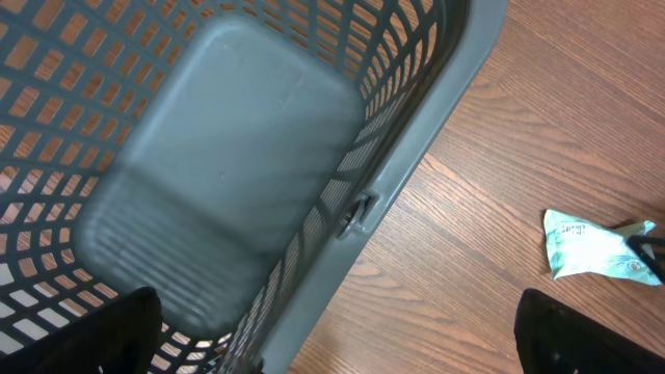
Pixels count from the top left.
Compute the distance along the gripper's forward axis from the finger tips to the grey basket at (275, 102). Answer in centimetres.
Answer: About 35.1 cm.
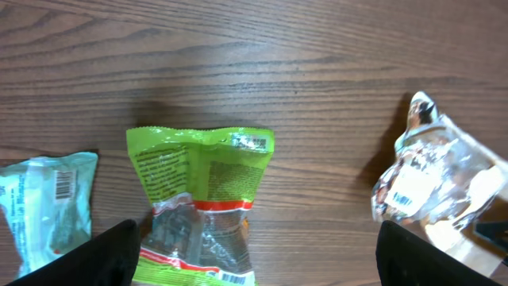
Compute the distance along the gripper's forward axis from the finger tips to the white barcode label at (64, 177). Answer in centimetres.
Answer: About 12.0 cm.
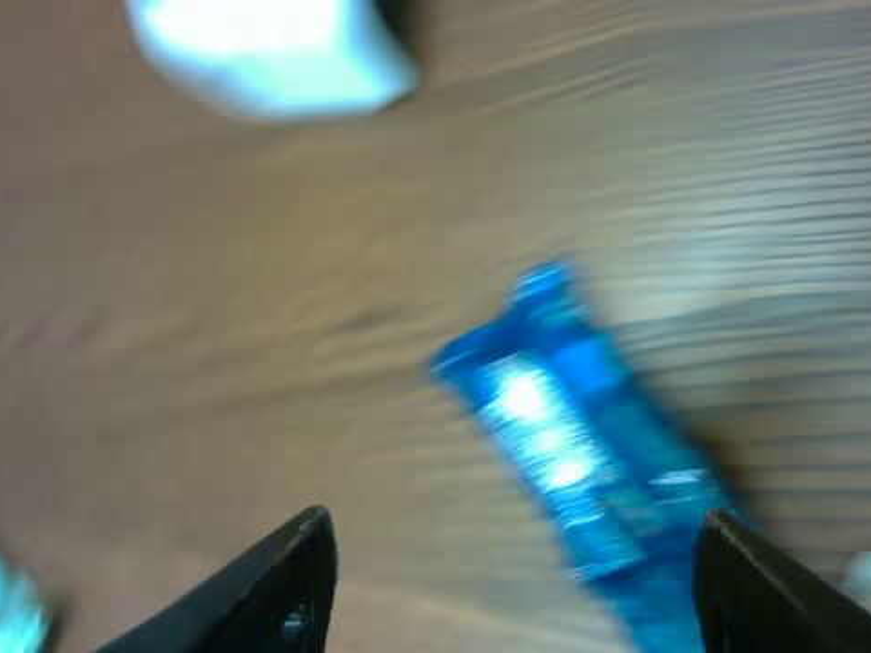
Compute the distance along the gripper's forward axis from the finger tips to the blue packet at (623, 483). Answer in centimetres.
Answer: About 8.6 cm.
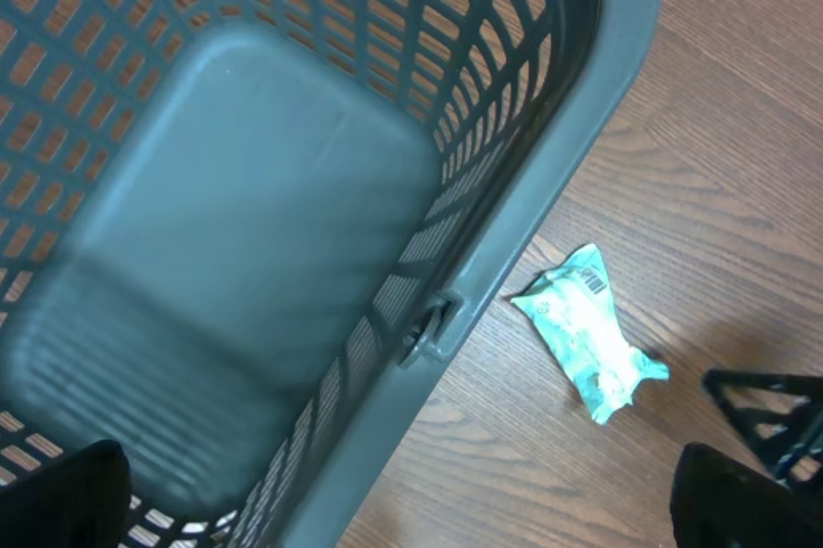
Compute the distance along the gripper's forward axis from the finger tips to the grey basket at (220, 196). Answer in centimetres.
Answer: About 33.6 cm.
